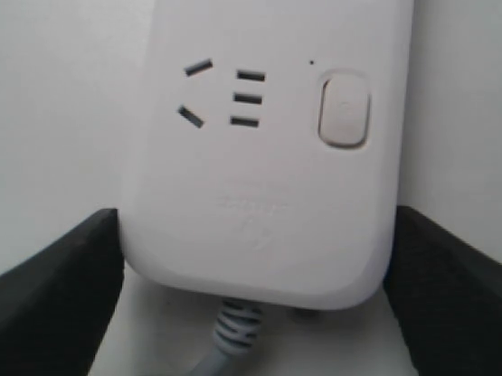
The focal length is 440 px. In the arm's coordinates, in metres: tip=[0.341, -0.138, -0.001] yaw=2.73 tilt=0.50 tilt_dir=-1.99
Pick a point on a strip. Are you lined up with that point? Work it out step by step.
Strip: pixel (262, 168)
Going straight down, the gripper lands at: (256, 257)
Error right in the image ≈ 0.001 m
Error up in the image ≈ 0.023 m
Image right, in the arm's axes = (cos(yaw), sin(yaw)) = (cos(2.73), sin(2.73)) = (-0.916, 0.400)
Image up, in the arm's axes = (-sin(yaw), cos(yaw)) = (-0.400, -0.916)
Move = error right × image right + error up × image up = 0.001 × (-0.916, 0.400) + 0.023 × (-0.400, -0.916) = (-0.010, -0.021) m
Target = tip + move = (0.341, -0.138) + (-0.010, -0.021) = (0.331, -0.159) m
Length of the move = √((-0.010)² + (-0.021)²) = 0.023 m
Lined up (within 0.02 m)? 0.023 ≥ 0.02, so no
